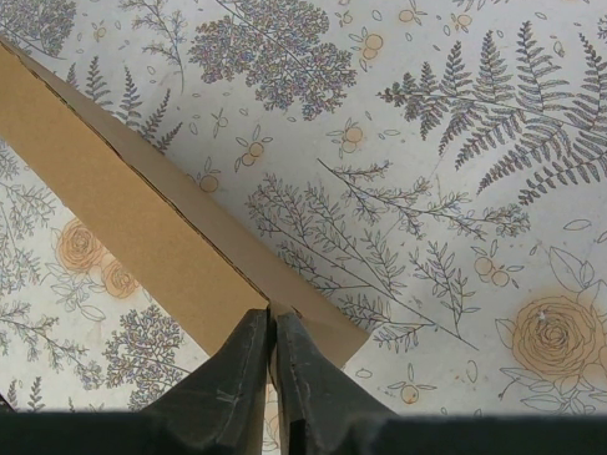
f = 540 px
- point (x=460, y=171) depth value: 302 millimetres
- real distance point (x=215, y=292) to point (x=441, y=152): 180 millimetres
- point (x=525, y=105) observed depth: 302 millimetres
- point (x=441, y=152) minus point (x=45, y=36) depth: -103 millimetres
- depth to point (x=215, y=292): 176 millimetres
